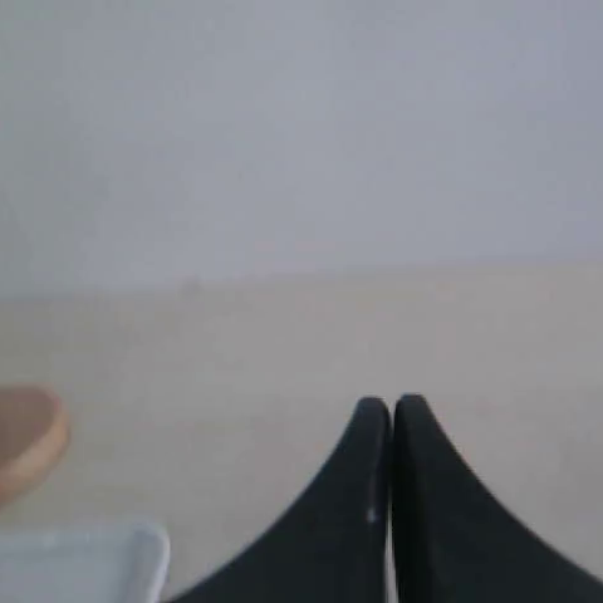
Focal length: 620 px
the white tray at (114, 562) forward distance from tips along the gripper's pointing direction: 175 mm
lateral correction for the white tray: left
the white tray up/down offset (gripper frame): 203 mm down
